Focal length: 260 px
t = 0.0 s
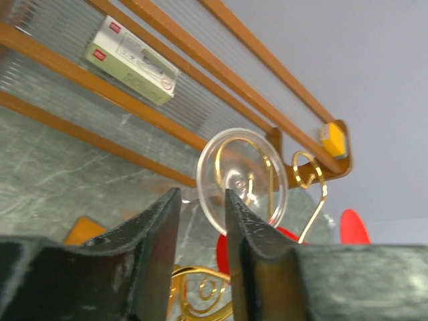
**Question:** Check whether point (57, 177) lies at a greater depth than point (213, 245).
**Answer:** no

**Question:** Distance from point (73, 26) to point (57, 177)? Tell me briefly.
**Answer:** The distance is about 21.9 cm.

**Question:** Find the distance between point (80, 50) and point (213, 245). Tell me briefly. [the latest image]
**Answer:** My estimate is 44.5 cm.

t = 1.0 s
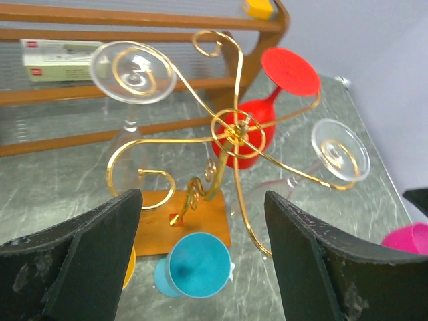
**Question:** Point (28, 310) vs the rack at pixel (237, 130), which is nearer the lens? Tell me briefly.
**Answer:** The nearer one is point (28, 310).

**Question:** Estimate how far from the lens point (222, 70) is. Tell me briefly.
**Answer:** I'd say 59.8 cm.

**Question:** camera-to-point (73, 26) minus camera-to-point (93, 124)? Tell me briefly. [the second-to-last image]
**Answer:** Close to -12.6 cm.

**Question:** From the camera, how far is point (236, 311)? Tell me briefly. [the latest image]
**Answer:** The camera is 48.5 cm from point (236, 311).

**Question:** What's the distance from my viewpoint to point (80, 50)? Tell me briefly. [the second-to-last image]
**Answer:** Looks like 32.7 cm.

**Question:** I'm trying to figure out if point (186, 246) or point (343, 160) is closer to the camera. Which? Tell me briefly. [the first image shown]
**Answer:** Point (343, 160) is in front.

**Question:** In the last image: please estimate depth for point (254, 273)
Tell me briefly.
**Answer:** About 53.0 cm.

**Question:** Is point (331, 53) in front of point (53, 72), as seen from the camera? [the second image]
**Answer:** no

